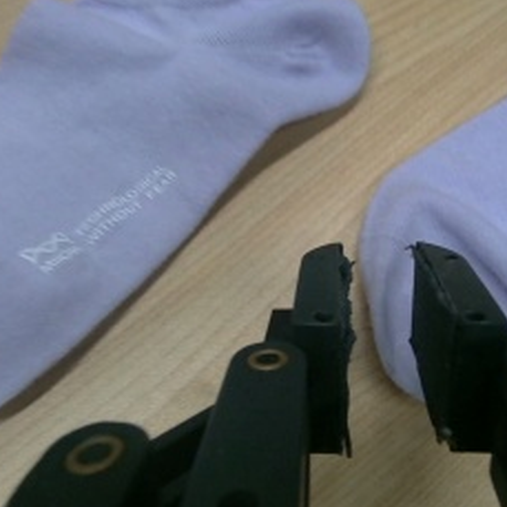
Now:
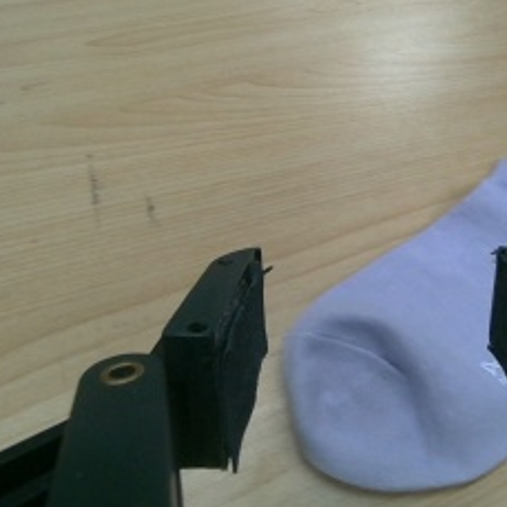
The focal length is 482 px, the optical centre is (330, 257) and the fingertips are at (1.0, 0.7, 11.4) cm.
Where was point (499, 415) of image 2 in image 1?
[25, 317]
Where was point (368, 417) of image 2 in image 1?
out of view
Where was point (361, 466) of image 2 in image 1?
out of view
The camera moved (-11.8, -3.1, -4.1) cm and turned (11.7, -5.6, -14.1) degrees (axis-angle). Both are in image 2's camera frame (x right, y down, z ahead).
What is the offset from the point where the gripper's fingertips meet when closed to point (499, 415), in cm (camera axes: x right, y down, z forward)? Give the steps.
In image 1: (25, 317)
Lens distortion: small
Corrected for the turn = (25, 317) rotated by (-11.7, 5.6, 14.1) degrees = (62, 343)
Parallax in x = 62 - 499 = -437 px
Pixels from centre = 62 - 330 = -268 px
Depth = (focal length · move right - pixels from centre · move ahead) / parallax = (482 · (-11.8) - (-268) · (-4.1)) / (-437) = (-5687.6 - 1098.8) / (-437) = -6786.4 / (-437) = 15.5 cm
Right of the camera = (x - centre x) · depth / focal length = (499 - 330) · 15.5 / 482 = 5.4 cm
Down from the camera = (y - centre y) · depth / focal length = (415 - 257) · 15.5 / 482 = 5.1 cm
Offset = (right, down, depth) - fingertips = (5.4, 5.1, 15.5) - (1.0, 0.7, 11.4) = (4.4, 4.4, 4.1) cm
Between the fingers? no
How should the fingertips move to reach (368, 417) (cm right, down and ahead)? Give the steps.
In image 1: out of view, so can't triangulate
Depth by eye ≈ 15.2 cm
Right of the camera = (x - centre x) · depth / focal length = (368 - 330) · 15.2 / 482 = 1.2 cm
Down from the camera = (y - centre y) · depth / focal length = (417 - 257) · 15.2 / 482 = 5.0 cm
Offset = (right, down, depth) - fingertips = (1.2, 5.0, 15.2) - (1.0, 0.7, 11.4) = (0.2, 4.3, 3.8) cm
Between the fingers? no
